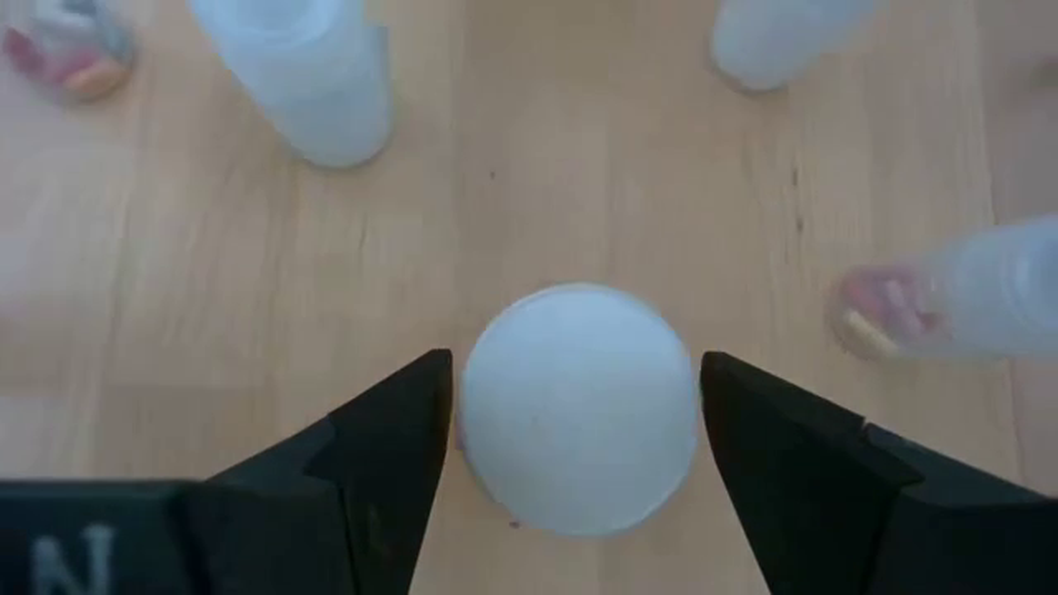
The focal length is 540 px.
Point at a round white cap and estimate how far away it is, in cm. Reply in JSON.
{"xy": [579, 399], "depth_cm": 9.3}
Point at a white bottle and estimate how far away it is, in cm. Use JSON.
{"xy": [300, 47], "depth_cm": 10.5}
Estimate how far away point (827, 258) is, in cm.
18.1
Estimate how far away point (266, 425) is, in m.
0.15
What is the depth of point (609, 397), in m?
0.09
